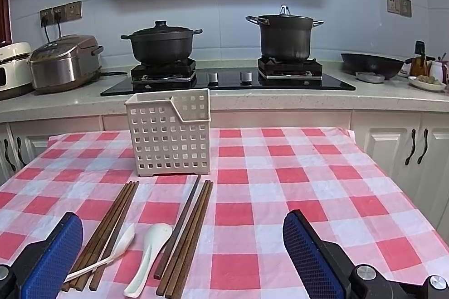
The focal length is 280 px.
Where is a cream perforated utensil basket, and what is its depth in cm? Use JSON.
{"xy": [168, 123], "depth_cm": 48.8}
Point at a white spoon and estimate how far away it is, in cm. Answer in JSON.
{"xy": [158, 234], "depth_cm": 35.5}
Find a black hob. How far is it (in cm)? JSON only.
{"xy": [231, 83], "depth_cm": 84.7}
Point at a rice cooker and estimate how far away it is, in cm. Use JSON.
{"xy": [9, 79], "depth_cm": 101.7}
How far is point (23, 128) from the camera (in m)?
0.852
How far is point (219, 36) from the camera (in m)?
1.220
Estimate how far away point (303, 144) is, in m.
0.621
